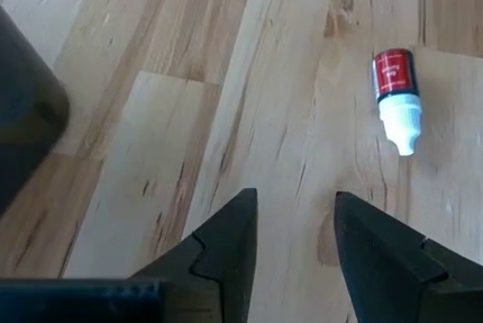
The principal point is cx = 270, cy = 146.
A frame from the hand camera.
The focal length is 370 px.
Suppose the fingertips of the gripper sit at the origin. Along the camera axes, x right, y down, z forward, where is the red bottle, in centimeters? (4.7, -4.2, 5.4)
